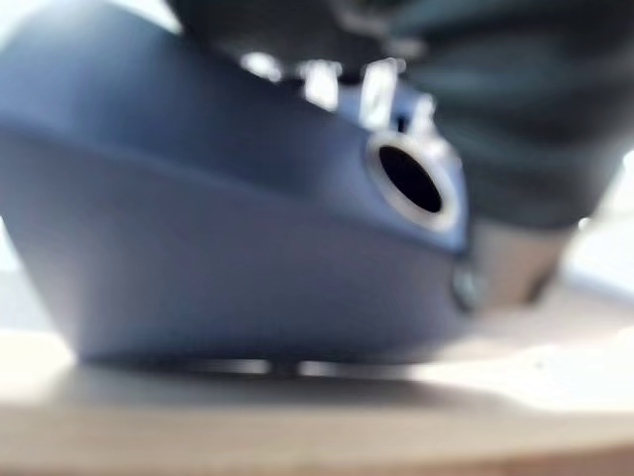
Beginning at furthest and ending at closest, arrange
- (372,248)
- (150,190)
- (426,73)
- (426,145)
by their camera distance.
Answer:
(426,145) > (372,248) > (150,190) > (426,73)

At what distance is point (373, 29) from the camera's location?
0.062 m

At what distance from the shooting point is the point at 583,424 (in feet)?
0.415

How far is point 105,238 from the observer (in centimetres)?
10.0

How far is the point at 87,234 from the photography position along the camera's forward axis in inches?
3.87

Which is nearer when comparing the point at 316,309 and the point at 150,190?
the point at 150,190

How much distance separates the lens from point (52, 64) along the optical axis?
3.13 inches

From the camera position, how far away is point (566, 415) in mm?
141

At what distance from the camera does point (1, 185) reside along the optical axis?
0.272ft

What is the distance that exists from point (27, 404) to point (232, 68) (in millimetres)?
124

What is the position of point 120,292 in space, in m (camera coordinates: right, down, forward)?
(-0.079, 0.014, 0.121)

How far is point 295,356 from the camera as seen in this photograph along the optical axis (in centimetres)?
16.3

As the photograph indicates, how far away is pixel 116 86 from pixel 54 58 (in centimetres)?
1.6

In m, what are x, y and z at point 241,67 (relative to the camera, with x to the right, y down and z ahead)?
(-0.027, -0.061, 0.101)

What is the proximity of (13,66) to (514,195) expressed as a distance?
0.435ft

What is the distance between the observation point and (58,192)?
86 mm

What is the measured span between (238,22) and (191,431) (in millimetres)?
112

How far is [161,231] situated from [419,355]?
0.493 feet

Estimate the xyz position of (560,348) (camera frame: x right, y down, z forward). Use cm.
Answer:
(10.9, 4.3, 14.2)

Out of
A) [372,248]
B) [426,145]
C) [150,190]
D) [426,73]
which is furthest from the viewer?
[426,145]

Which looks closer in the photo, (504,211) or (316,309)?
(504,211)

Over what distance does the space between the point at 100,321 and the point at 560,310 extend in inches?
8.45

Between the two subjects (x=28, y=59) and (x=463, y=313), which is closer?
(x=28, y=59)
